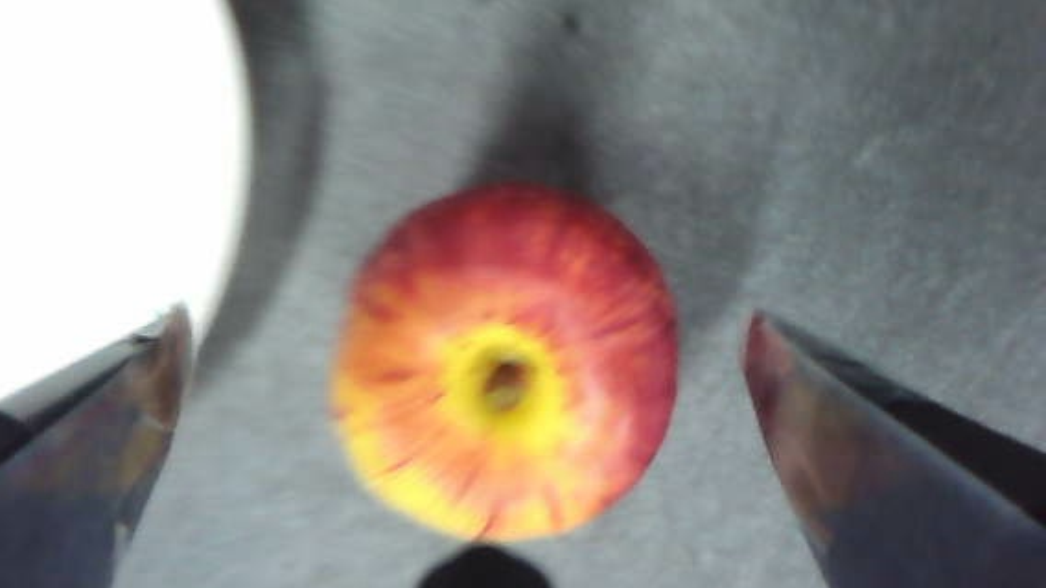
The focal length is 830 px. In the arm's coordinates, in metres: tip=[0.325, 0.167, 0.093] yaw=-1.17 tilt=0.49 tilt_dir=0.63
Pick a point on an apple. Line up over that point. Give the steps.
Apple: pixel (503, 388)
Going straight down, the gripper lands at: (480, 325)
Gap right in the picture ≈ 0.003 m
Gap up in the picture ≈ -0.012 m
Picture right, in the arm's axes = (cos(yaw), sin(yaw)) = (cos(-1.17), sin(-1.17)) = (0.390, -0.921)
Picture up, in the arm's axes = (-sin(yaw), cos(yaw)) = (0.921, 0.390)
Move = gap right × picture right + gap up × picture up = 0.003 × (0.390, -0.921) + (-0.012) × (0.921, 0.390) = (-0.010, -0.007) m
New position = tip + move = (0.325, 0.167) + (-0.010, -0.007) = (0.315, 0.160) m
Distance to move = √((-0.010)² + (-0.007)²) = 0.012 m
Lined up to begin with (within 0.02 m)? 0.012 < 0.02, so yes
